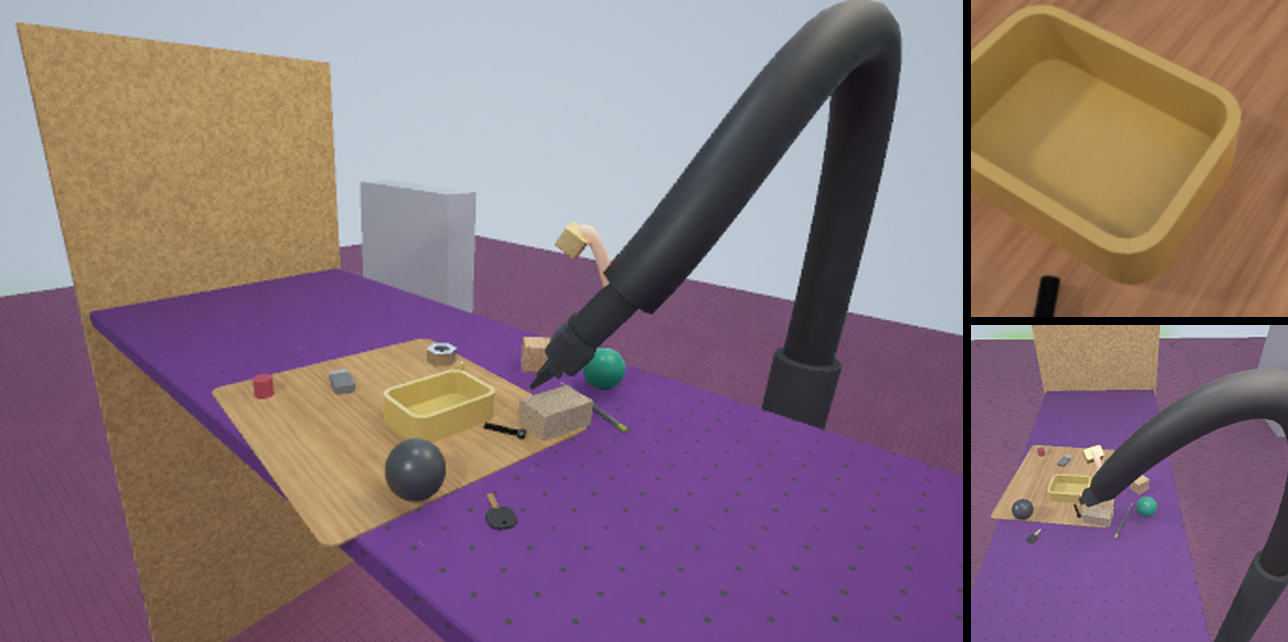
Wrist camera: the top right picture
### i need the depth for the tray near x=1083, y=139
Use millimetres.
247

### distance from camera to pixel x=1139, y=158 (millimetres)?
240

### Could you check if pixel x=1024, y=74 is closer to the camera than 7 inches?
No

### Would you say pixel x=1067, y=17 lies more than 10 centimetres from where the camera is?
Yes

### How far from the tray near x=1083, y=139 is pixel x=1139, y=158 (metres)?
0.028

